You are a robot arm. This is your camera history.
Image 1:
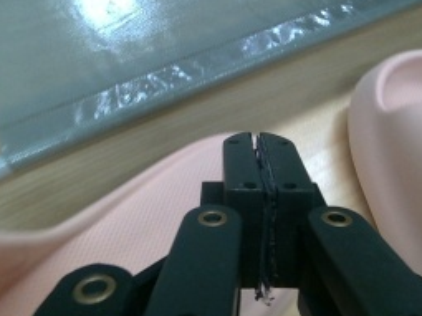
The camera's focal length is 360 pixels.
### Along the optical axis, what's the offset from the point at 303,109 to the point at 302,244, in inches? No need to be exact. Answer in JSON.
{"value_in": -6}

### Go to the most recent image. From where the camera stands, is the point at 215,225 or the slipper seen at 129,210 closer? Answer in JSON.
{"value": "point at 215,225"}

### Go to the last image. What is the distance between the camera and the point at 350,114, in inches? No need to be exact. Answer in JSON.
{"value_in": 8}

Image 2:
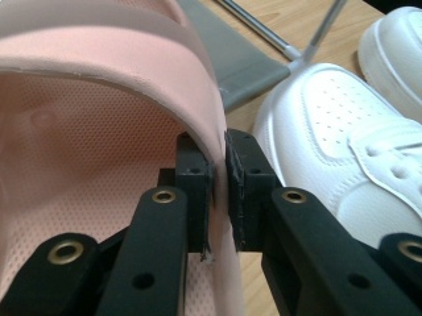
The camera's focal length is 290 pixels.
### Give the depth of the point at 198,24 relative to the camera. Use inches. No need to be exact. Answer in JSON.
{"value_in": 12}

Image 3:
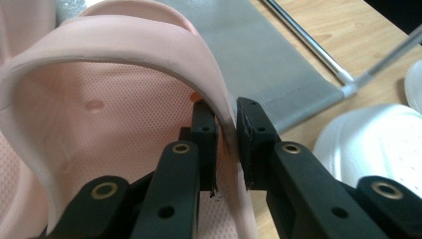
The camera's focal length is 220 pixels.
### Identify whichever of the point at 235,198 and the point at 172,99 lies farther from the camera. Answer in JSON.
{"value": "point at 172,99"}

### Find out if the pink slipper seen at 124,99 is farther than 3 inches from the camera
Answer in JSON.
{"value": true}

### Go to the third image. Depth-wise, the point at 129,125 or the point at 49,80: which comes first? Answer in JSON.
{"value": "point at 49,80"}

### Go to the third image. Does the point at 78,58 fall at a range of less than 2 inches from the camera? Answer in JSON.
{"value": false}

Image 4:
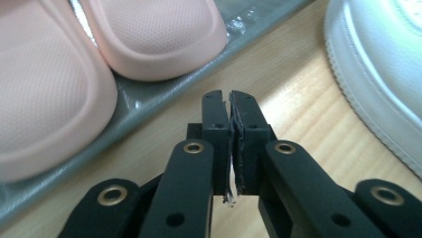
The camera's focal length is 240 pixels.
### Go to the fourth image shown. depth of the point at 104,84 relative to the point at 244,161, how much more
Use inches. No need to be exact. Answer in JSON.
{"value_in": 2}

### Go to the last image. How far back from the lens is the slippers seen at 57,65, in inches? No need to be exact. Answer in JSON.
{"value_in": 5}

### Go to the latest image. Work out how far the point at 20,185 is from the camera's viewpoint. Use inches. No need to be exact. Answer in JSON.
{"value_in": 5}

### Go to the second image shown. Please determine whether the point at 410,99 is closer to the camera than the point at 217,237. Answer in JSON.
{"value": false}

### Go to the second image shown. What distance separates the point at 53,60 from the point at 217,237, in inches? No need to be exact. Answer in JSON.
{"value_in": 3}

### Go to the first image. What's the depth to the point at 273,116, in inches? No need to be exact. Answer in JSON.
{"value_in": 9}

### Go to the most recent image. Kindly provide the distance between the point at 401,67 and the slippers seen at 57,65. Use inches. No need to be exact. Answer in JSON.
{"value_in": 8}

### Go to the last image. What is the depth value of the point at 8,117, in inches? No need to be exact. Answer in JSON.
{"value_in": 5}

